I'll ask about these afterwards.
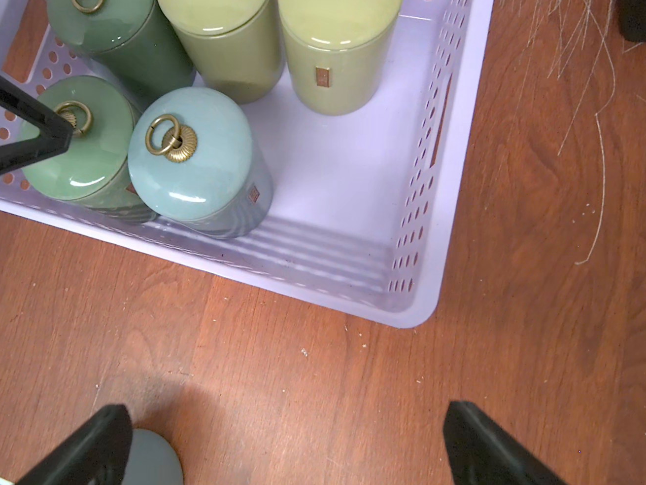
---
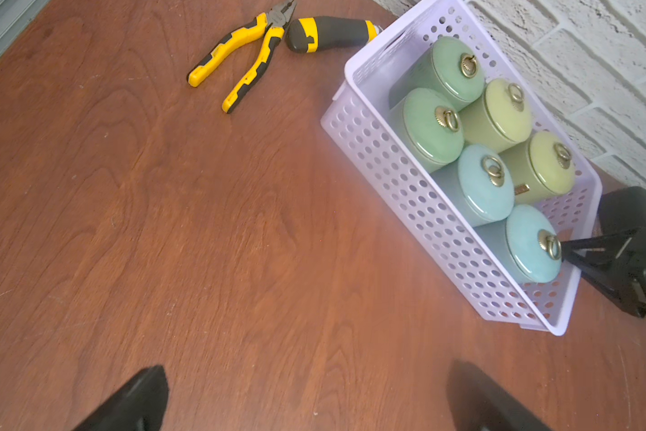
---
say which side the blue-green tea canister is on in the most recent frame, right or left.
right
